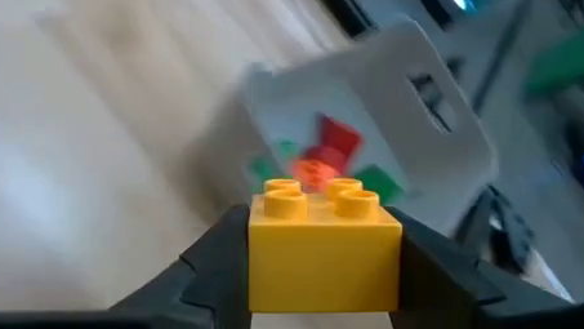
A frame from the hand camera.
What's the distance to the short yellow block at (325,245) from the camera position, in mm? A rough figure will do.
89 millimeters.
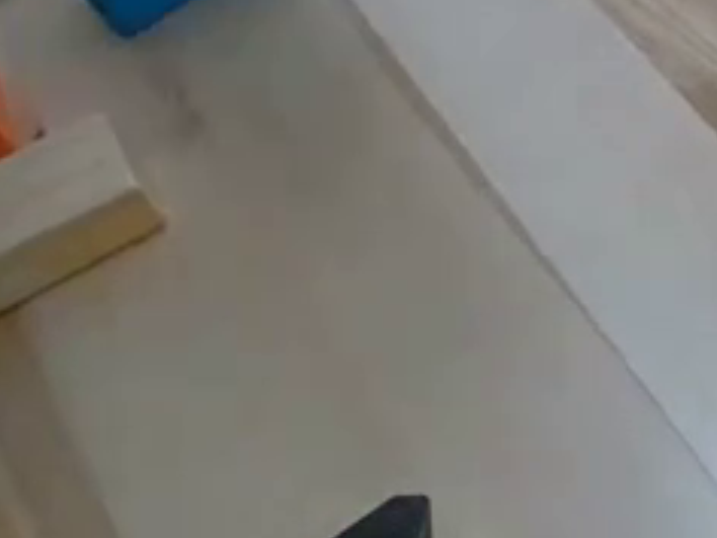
What's the distance to the spot at (627,393) from the camera position, in mm? A rough figure will do.
169 millimeters.
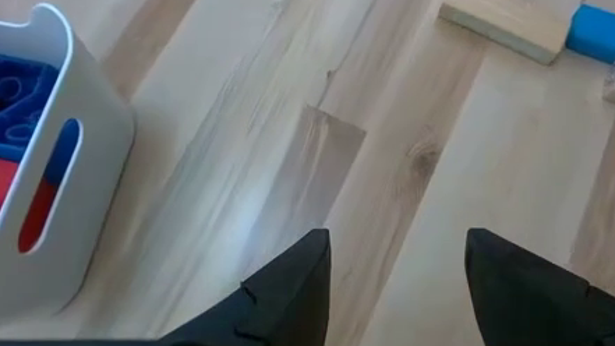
What's the distance to the spot at (64,243) from the camera position, in mm? A rough figure will do.
219 millimeters.
